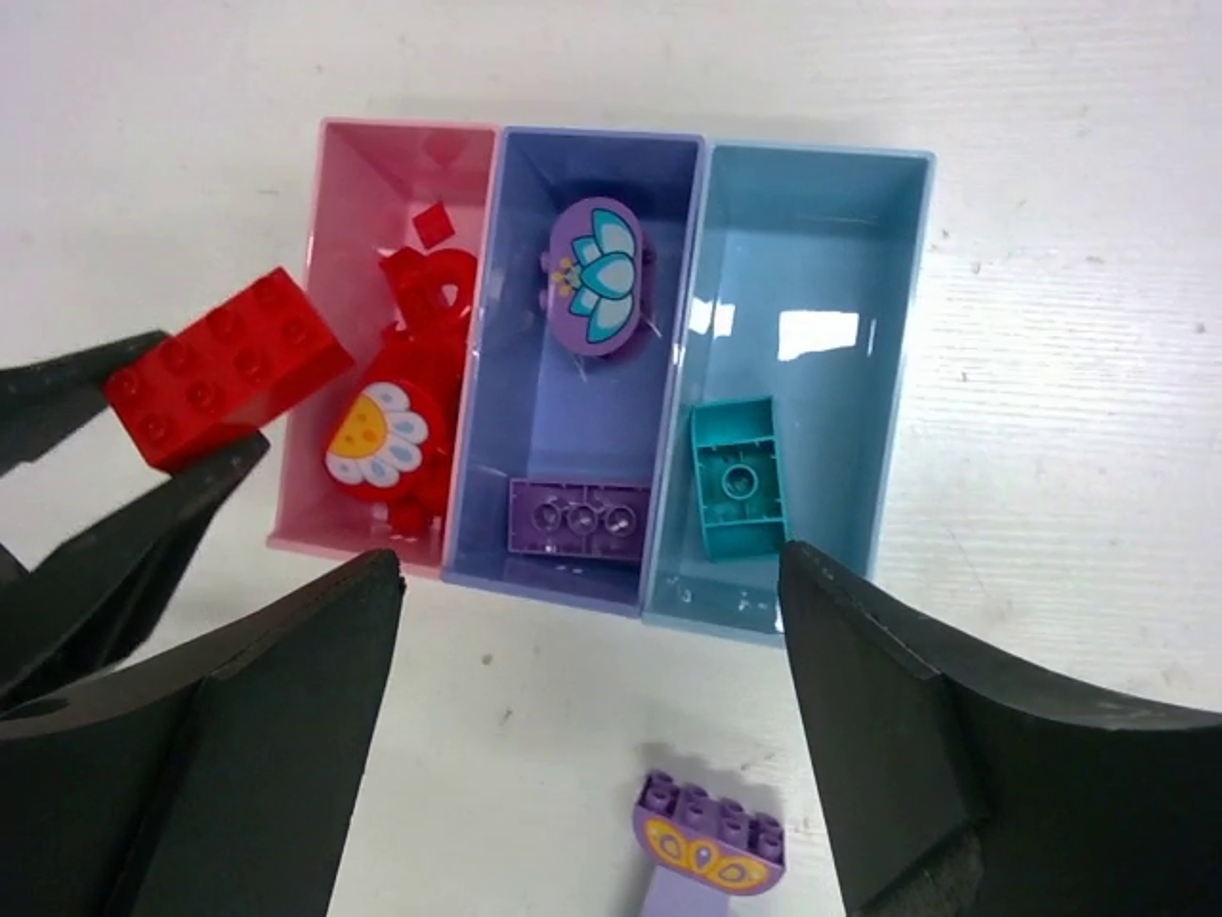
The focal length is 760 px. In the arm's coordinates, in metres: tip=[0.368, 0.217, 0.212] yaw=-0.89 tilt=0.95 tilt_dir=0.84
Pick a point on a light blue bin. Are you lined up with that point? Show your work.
Light blue bin: pixel (808, 239)
Where the gripper would land if lowered vertically: (678, 535)
Gap right in the picture ≈ 0.051 m
Gap up in the picture ≈ 0.121 m
Picture right, in the arm's axes = (cos(yaw), sin(yaw)) = (cos(-0.89), sin(-0.89)) = (0.629, -0.777)
Picture up, in the arm's axes = (-sin(yaw), cos(yaw)) = (0.777, 0.629)
Move = gap right · picture right + gap up · picture up = 0.051 · (0.629, -0.777) + 0.121 · (0.777, 0.629) = (0.126, 0.036) m
Goal = tip + move = (0.368, 0.217) + (0.126, 0.036) = (0.494, 0.253) m
Distance to move = √(0.126² + 0.036²) = 0.131 m
Lined up (within 0.02 m)? 0.131 ≥ 0.02, so no
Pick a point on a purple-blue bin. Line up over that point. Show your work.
Purple-blue bin: pixel (554, 411)
Where the gripper would land if lowered vertically: (678, 535)
Gap right in the picture ≈ -0.061 m
Gap up in the picture ≈ 0.053 m
Picture right, in the arm's axes = (cos(yaw), sin(yaw)) = (cos(-0.89), sin(-0.89)) = (0.629, -0.777)
Picture up, in the arm's axes = (-sin(yaw), cos(yaw)) = (0.777, 0.629)
Move = gap right · picture right + gap up · picture up = -0.061 · (0.629, -0.777) + 0.053 · (0.777, 0.629) = (0.003, 0.081) m
Goal = tip + move = (0.368, 0.217) + (0.003, 0.081) = (0.371, 0.298) m
Distance to move = √(0.003² + 0.081²) = 0.081 m
Lined up already (within 0.02 m)? 0.081 ≥ 0.02, so no
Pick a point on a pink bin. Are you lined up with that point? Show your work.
Pink bin: pixel (384, 170)
Where the gripper would land if lowered vertically: (678, 535)
Gap right in the picture ≈ -0.125 m
Gap up in the picture ≈ 0.155 m
Picture right, in the arm's axes = (cos(yaw), sin(yaw)) = (cos(-0.89), sin(-0.89)) = (0.629, -0.777)
Picture up, in the arm's axes = (-sin(yaw), cos(yaw)) = (0.777, 0.629)
Move = gap right · picture right + gap up · picture up = -0.125 · (0.629, -0.777) + 0.155 · (0.777, 0.629) = (0.042, 0.195) m
Goal = tip + move = (0.368, 0.217) + (0.042, 0.195) = (0.410, 0.412) m
Distance to move = √(0.042² + 0.195²) = 0.199 m
Lined up (within 0.02 m)? 0.199 ≥ 0.02, so no
